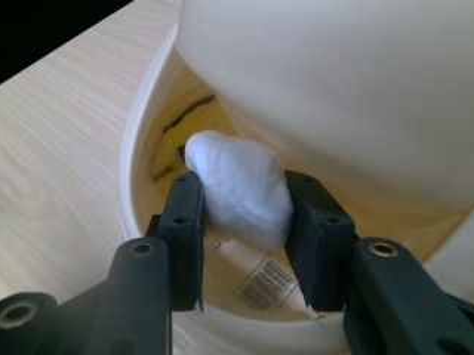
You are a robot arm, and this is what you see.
I'm curious how wide the barcode label is. (in meters) Format: JSON
Answer:
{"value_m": 0.028}
